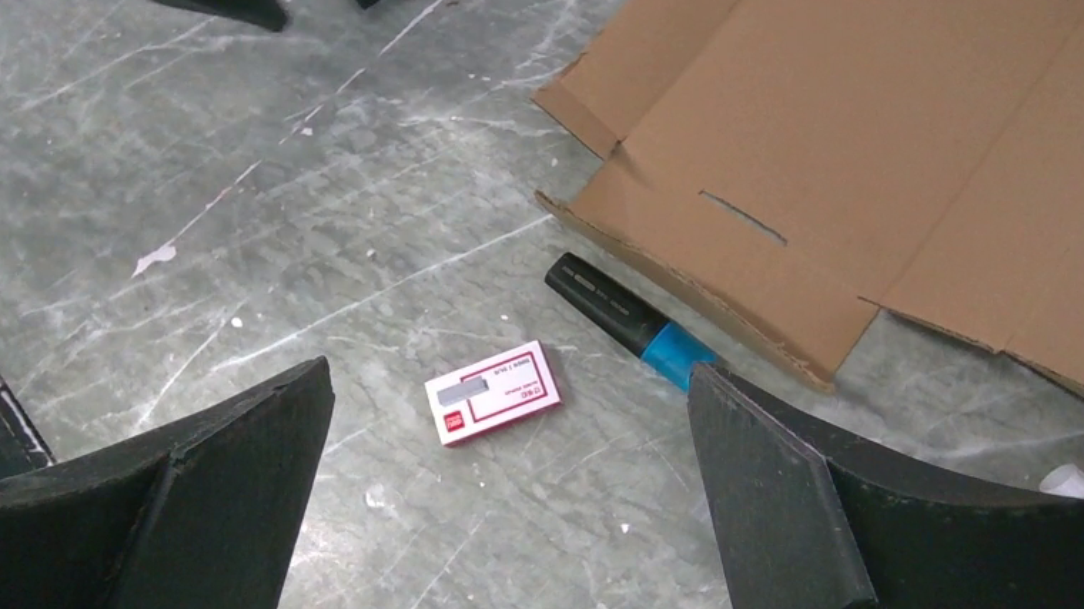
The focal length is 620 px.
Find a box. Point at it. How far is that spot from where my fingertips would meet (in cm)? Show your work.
Where the fingertips would meet: pixel (509, 379), depth ≈ 14.9 cm
Box: pixel (494, 392), depth ≈ 33.9 cm
Ahead = object depth - fingertip depth = 33.9 - 14.9 = 19.0 cm
Right of the fingertips ≈ -1.6 cm
Down from the fingertips ≈ 3.2 cm
Distance = √(ahead² + right² + down²) = √(19.0² + (-1.6)² + 3.2²) = 19.3 cm
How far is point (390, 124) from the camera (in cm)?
42.6
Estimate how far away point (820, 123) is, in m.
0.384
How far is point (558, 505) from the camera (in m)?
0.329
